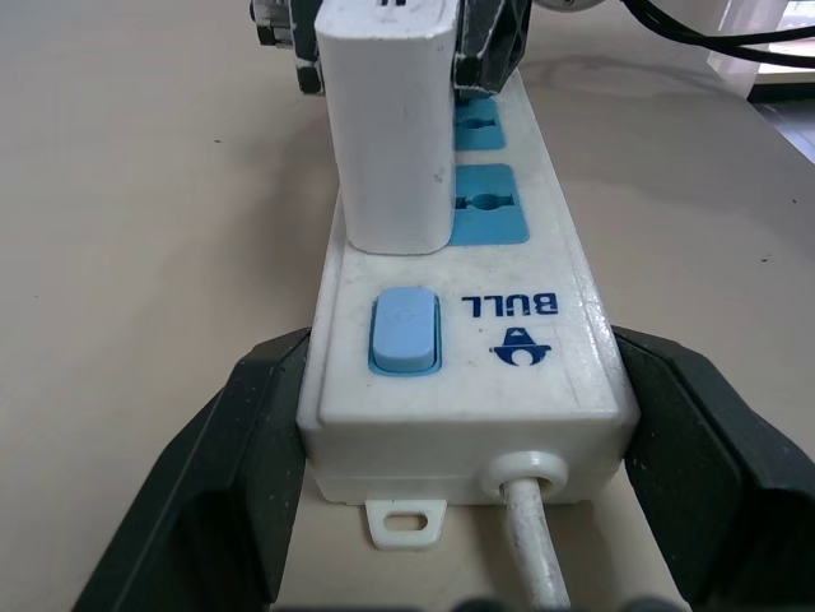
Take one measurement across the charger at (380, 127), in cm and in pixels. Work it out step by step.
True size ≈ 2.2 cm
Edge pixels: (330, 127), (453, 127)
Apparent size = 453 - 330 = 123 px
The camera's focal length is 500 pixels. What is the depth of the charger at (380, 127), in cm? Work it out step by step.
Distance = focal length · true size / apparent size = 500 · 2.2 / 123 = 8.9 cm
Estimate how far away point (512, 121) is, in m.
0.15
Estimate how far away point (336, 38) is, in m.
0.08
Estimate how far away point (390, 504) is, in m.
0.10
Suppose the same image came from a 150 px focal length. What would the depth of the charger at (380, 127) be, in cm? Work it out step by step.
Distance = focal length · true size / apparent size = 150 · 2.2 / 123 = 2.7 cm
